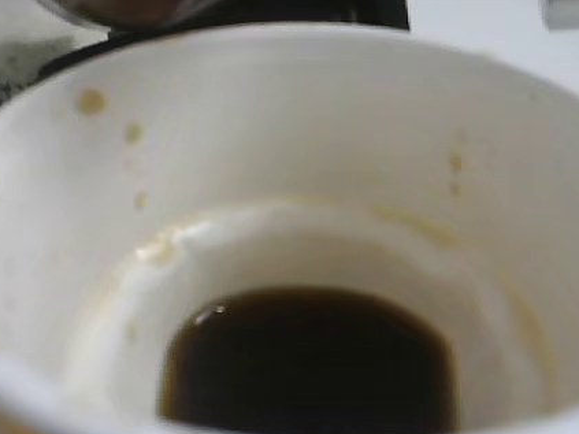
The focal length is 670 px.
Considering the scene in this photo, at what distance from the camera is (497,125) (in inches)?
3.47

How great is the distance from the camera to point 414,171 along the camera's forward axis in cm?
9.6

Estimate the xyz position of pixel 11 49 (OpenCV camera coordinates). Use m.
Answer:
(-0.094, -0.057, 0.229)

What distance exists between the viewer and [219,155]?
0.315 feet

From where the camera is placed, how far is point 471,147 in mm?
91

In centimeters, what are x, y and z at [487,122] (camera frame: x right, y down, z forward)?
(2.6, -1.2, 8.9)

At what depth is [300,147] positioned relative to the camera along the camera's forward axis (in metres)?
0.098

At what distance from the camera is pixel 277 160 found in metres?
0.099

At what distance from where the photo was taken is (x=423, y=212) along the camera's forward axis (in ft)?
0.320

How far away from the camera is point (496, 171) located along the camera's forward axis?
0.090 meters

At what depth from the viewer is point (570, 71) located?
1.348 ft
